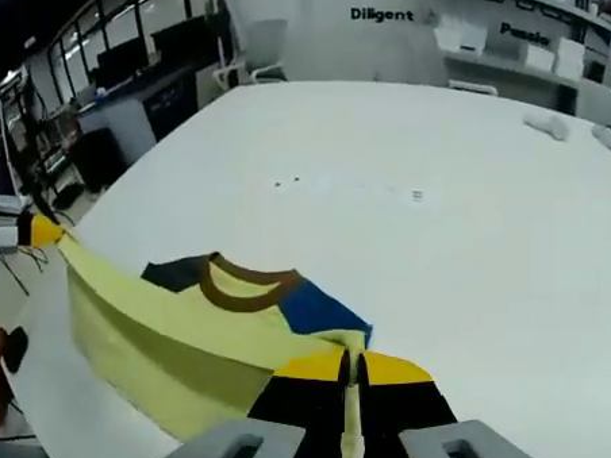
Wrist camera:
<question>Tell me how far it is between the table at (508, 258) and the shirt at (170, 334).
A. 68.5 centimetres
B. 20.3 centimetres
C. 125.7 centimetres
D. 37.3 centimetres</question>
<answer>D</answer>
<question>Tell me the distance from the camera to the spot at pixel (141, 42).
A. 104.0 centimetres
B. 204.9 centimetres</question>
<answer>B</answer>
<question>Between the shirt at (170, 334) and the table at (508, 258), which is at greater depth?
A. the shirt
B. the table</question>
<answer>B</answer>
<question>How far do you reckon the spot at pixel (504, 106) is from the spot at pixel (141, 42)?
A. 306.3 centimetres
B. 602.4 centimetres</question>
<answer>A</answer>
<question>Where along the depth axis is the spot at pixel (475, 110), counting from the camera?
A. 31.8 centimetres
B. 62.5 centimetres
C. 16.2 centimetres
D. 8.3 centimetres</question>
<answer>B</answer>
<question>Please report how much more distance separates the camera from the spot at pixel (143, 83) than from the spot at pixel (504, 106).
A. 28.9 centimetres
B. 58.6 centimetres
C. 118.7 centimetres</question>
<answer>C</answer>
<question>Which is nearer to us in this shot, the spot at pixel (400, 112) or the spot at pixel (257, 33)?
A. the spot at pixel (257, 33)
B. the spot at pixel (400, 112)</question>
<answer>B</answer>
